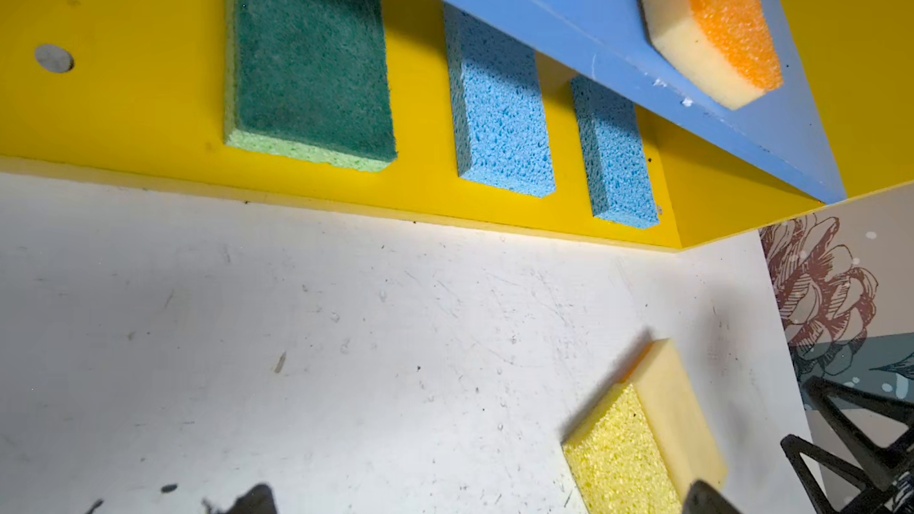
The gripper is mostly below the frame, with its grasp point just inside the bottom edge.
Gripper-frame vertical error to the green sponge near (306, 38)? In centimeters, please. Shift 8.1 centimeters up.
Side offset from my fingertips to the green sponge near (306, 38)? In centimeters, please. Probably 7.3 centimeters left.
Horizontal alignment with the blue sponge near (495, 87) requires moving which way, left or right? Right.
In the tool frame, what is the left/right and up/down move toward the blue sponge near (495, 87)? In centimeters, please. Shift 1.5 centimeters right and 5.1 centimeters up.
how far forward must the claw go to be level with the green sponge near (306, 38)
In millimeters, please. Roughly 153 millimeters ahead of the tips.
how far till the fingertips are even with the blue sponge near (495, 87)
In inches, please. Something like 9.3 inches.
